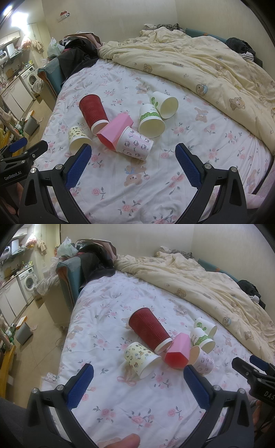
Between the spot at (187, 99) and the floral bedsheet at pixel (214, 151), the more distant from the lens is the spot at (187, 99).
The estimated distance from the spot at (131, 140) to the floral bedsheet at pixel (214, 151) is 22.4 cm.
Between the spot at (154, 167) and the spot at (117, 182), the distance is 9.5 cm.
